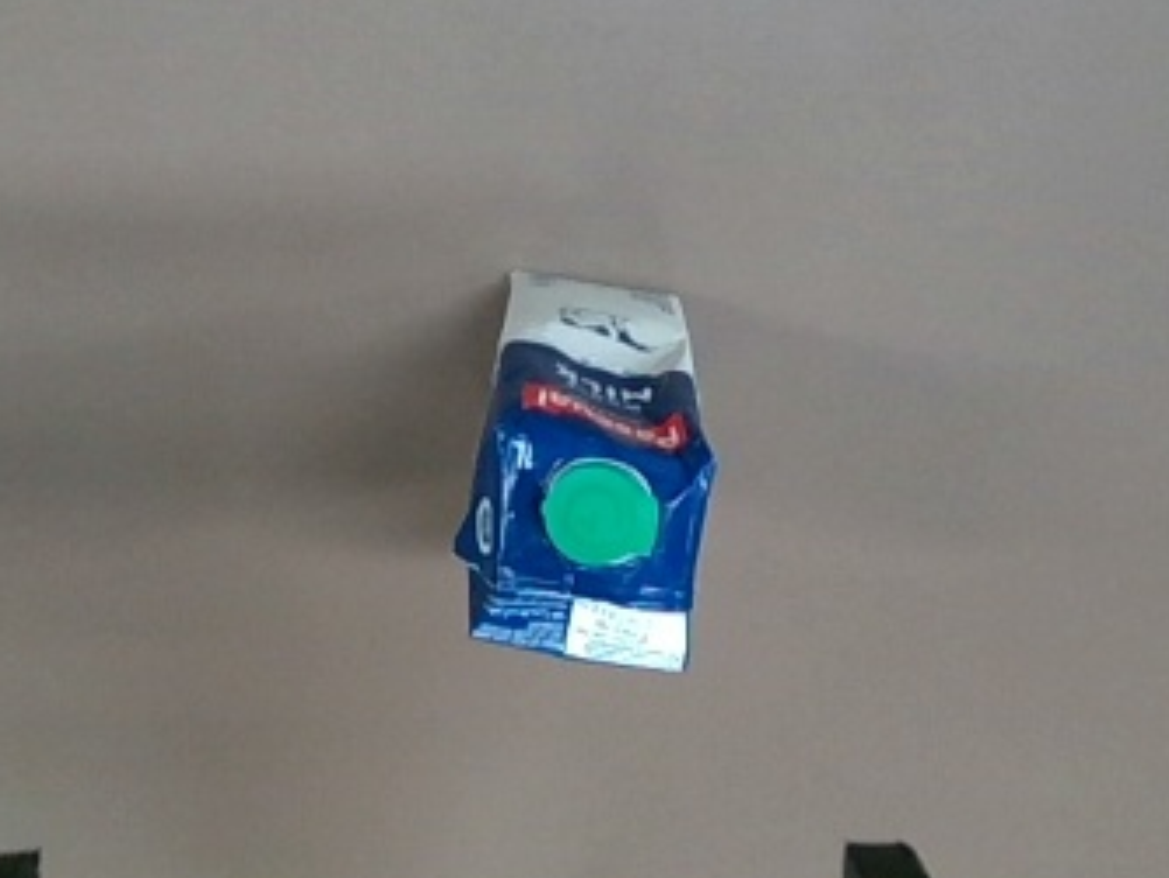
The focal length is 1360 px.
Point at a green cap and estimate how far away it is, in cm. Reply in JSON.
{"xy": [600, 512], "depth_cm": 40.7}
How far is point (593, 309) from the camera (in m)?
0.54
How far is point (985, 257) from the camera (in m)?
0.59
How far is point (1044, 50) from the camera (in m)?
0.57
